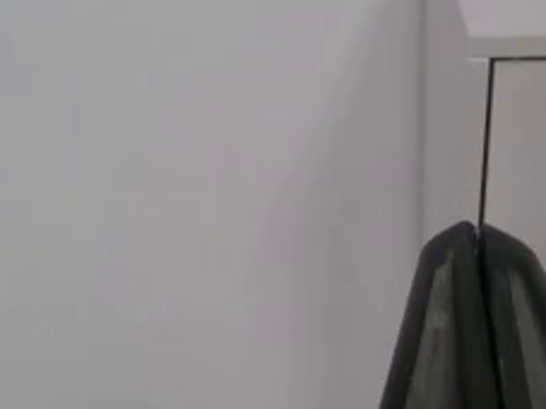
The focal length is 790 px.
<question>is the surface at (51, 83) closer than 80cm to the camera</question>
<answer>yes</answer>
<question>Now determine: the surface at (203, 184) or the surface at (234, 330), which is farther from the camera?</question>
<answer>surface at (234, 330)</answer>
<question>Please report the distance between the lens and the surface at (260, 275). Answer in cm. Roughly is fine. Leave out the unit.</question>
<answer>47</answer>
